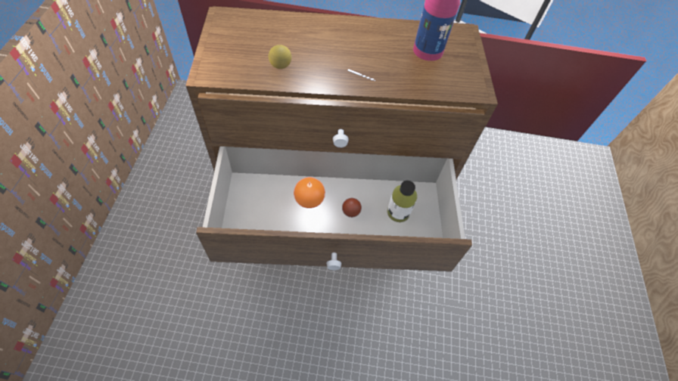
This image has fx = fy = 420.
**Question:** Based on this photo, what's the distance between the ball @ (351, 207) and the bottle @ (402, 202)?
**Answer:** 10.7 cm

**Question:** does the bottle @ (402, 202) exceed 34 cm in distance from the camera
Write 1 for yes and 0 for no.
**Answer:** 1

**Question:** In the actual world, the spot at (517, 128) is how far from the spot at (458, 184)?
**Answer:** 57.1 cm

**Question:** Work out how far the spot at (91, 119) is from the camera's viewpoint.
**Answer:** 107.5 cm

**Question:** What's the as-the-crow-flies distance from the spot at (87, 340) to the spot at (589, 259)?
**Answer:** 139.1 cm

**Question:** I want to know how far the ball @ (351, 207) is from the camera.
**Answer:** 88.0 cm

